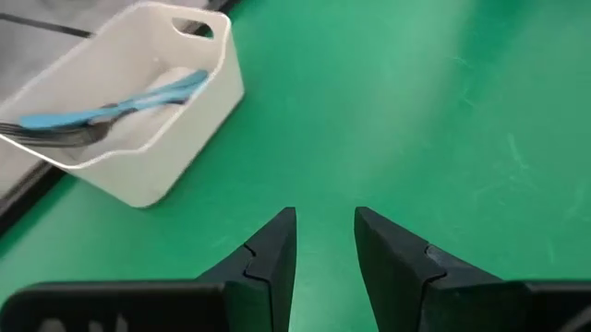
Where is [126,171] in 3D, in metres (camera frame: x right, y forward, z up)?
(-0.134, 0.233, -0.002)

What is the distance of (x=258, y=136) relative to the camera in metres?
0.304

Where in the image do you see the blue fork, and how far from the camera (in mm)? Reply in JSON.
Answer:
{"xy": [112, 111], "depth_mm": 292}

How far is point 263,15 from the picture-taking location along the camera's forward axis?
1.409 ft

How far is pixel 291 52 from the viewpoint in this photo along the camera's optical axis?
1.223 feet

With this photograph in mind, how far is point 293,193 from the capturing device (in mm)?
262

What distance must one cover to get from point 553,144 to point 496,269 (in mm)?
129

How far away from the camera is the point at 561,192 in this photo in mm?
228

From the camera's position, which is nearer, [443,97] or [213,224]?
[213,224]

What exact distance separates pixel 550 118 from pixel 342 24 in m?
0.254

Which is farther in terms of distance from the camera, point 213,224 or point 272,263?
point 213,224

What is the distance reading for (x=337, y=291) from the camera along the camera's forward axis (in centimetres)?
21.3

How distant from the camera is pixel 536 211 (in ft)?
0.730

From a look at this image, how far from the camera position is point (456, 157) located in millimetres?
258

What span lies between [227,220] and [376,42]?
0.886ft

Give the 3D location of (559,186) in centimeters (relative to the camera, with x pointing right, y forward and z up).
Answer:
(20.3, 23.1, -1.4)

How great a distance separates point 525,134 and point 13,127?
0.439 metres

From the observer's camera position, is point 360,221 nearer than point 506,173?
Yes
